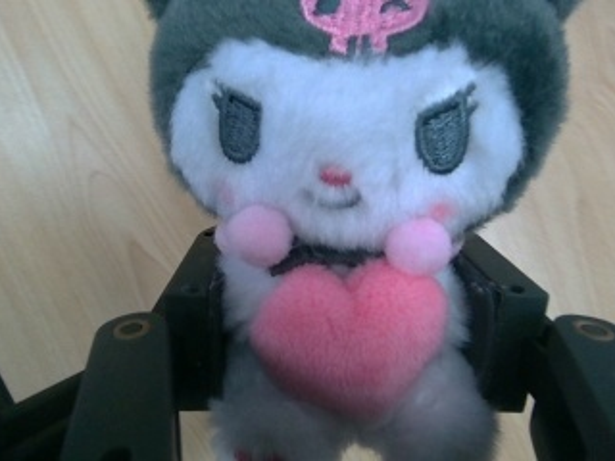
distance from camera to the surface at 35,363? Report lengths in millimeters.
Around 233 mm.

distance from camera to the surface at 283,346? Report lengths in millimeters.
Around 70 mm.

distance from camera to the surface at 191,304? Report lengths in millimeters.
Around 72 mm.

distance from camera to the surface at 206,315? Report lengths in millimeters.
Around 72 mm.

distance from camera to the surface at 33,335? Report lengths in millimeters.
Around 232 mm.

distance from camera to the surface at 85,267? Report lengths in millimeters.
Around 229 mm.

